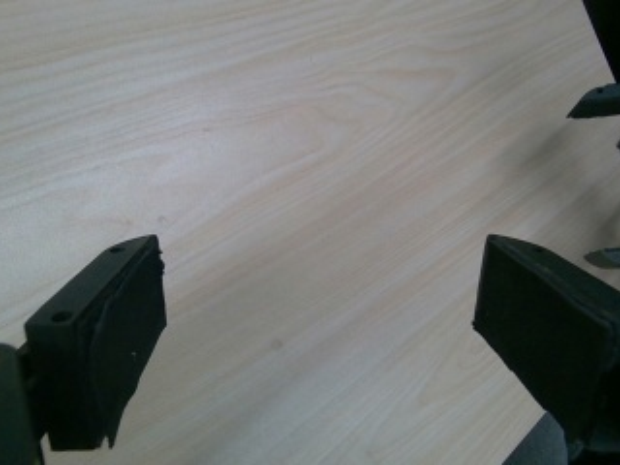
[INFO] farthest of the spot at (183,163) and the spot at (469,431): spot at (469,431)
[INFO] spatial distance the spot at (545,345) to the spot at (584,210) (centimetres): 33
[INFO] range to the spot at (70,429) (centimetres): 7
